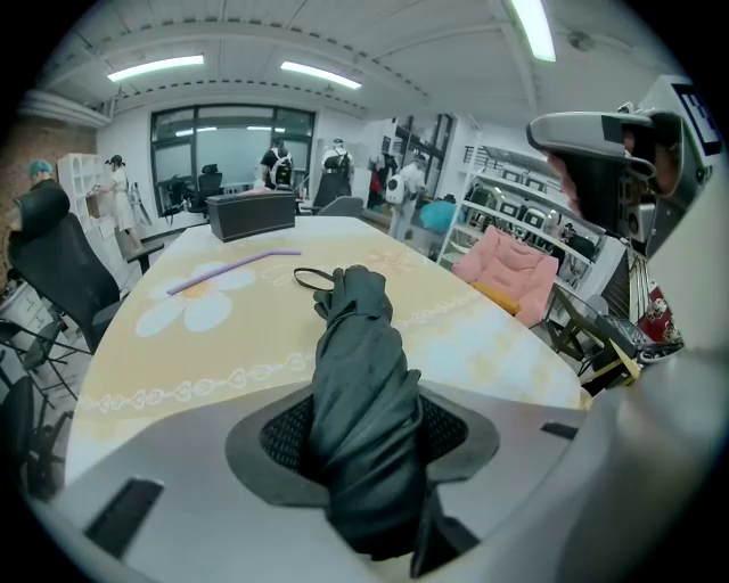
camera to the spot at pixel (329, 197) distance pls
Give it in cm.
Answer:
Around 181.9 cm
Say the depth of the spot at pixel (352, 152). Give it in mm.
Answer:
Around 3605 mm
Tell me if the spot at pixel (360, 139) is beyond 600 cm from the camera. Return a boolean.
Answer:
False
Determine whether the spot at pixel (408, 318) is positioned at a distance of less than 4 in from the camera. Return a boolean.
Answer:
False
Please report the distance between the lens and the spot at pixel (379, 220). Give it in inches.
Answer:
Around 158.9 in
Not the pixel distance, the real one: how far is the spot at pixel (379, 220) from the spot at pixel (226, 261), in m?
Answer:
Around 4.217 m
